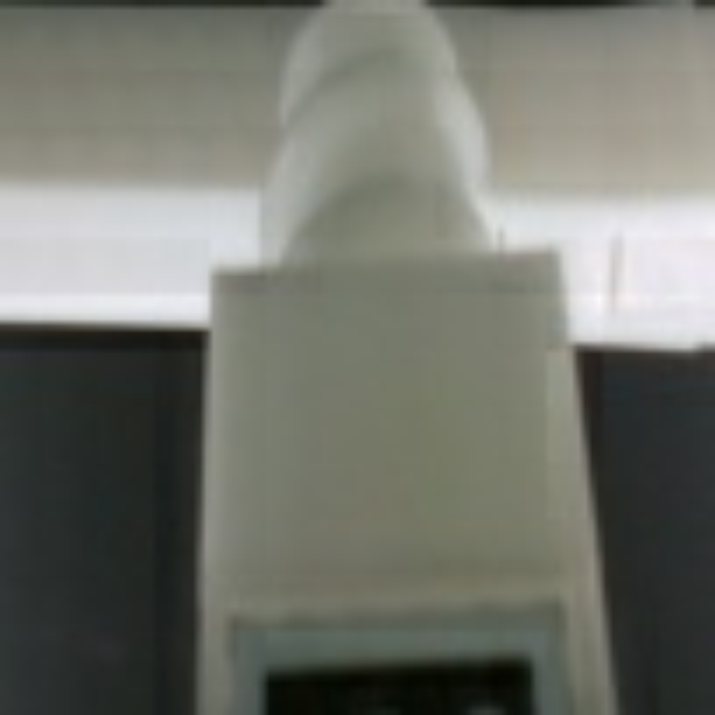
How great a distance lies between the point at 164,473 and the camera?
0.895ft

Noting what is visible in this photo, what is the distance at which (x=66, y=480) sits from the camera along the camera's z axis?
27.6 centimetres

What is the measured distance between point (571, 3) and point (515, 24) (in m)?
0.011

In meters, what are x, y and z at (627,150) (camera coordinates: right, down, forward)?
(0.047, -0.020, 0.193)

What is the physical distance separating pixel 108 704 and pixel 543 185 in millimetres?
179

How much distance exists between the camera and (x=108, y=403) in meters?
0.263

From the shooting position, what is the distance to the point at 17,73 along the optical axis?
0.206m

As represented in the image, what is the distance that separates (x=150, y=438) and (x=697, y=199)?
0.446ft

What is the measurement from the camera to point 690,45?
20.1 cm

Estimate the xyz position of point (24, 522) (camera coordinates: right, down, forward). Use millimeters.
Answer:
(-86, 24, 284)

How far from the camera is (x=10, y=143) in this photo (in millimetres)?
199

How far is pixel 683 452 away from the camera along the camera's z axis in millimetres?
256

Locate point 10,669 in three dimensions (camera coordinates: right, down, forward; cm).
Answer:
(-9.8, 5.0, 31.3)

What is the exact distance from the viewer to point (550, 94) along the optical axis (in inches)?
7.85

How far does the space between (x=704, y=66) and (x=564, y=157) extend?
2.8 cm

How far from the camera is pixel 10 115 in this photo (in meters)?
0.202
